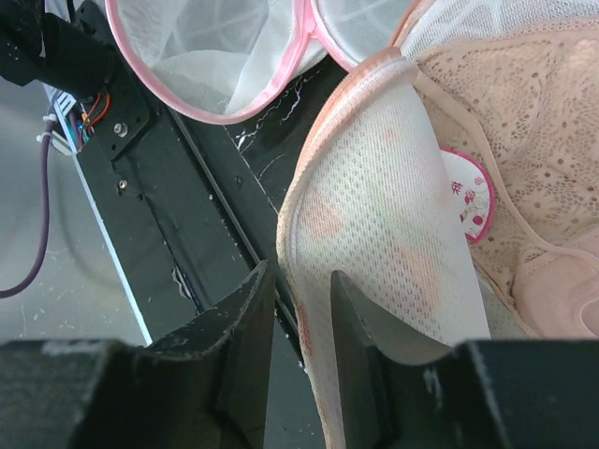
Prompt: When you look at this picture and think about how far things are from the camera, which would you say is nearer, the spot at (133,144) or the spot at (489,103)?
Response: For the spot at (133,144) versus the spot at (489,103), closer to the camera is the spot at (489,103).

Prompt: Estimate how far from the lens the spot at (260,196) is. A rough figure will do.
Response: Judging by eye, the spot at (260,196) is 12 inches from the camera.

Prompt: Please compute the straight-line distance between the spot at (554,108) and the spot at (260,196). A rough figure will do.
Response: As the crow flies, the spot at (554,108) to the spot at (260,196) is 8 inches.

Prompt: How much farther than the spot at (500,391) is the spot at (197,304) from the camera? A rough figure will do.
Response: The spot at (197,304) is more remote from the camera than the spot at (500,391) by 11 inches.

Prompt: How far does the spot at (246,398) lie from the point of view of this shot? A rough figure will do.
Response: The distance between the lens and the spot at (246,398) is 3 inches.

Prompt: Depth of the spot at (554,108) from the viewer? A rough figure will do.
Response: The depth of the spot at (554,108) is 7 inches.

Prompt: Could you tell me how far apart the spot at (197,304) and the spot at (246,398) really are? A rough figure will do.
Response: In the real scene, the spot at (197,304) and the spot at (246,398) are separated by 10 inches, point to point.

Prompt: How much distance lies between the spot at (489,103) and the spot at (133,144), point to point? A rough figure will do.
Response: The real-world distance between the spot at (489,103) and the spot at (133,144) is approximately 12 inches.

